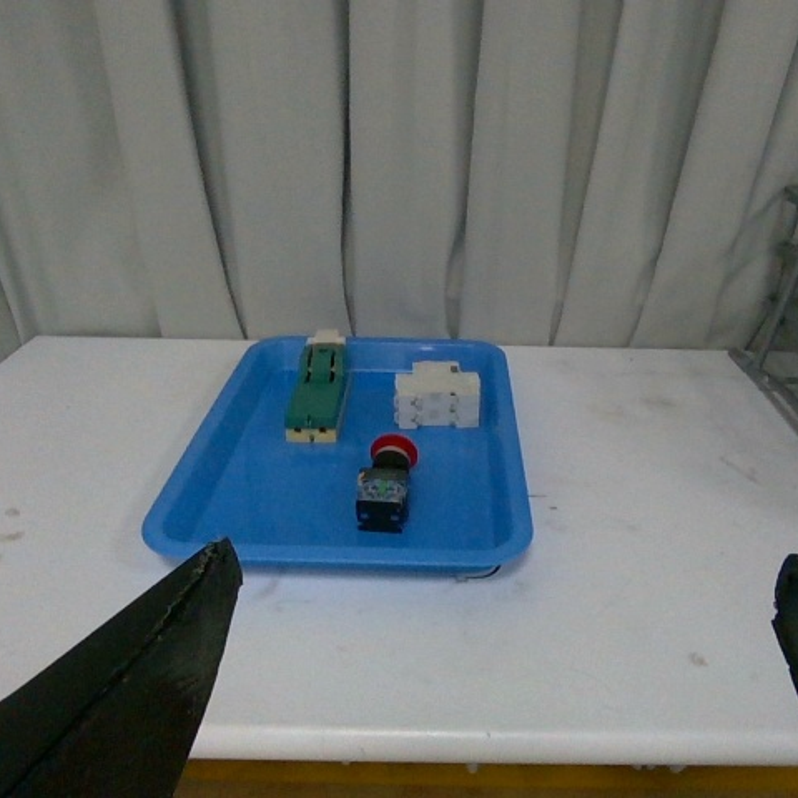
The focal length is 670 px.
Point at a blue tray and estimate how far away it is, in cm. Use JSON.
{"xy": [255, 489], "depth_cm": 52.2}
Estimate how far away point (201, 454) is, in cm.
51.1
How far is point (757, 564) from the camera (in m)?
0.462
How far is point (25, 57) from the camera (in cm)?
57.6
